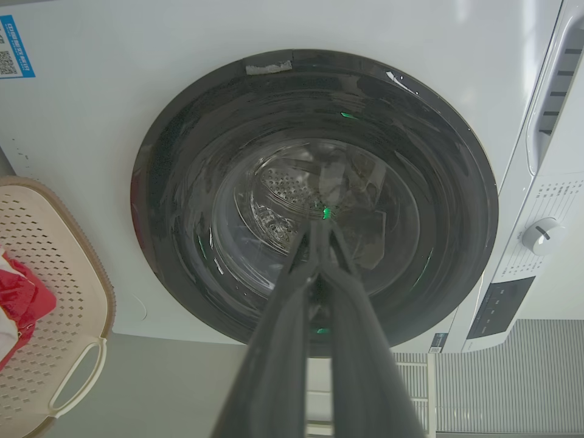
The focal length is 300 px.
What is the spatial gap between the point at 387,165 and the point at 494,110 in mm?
140

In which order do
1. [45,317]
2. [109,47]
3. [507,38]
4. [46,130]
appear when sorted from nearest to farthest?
1. [507,38]
2. [109,47]
3. [46,130]
4. [45,317]

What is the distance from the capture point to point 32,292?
18.42 inches

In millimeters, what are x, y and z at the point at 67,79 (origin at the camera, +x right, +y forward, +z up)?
(-278, 383, 173)

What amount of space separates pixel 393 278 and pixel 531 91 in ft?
1.033

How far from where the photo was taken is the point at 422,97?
0.295 meters

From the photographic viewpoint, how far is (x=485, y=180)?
13.26 inches

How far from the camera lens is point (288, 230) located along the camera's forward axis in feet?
1.688

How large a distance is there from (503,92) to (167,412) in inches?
44.50

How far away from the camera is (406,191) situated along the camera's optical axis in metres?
0.390

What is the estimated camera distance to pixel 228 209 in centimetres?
46.2

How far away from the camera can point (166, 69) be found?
351mm

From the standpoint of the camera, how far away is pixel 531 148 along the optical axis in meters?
0.345

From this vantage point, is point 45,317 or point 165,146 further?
point 45,317

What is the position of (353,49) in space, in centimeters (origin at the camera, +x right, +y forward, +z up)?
(6.4, 30.0, 17.8)

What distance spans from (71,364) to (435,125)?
24.01 inches

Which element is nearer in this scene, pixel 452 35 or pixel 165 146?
pixel 452 35
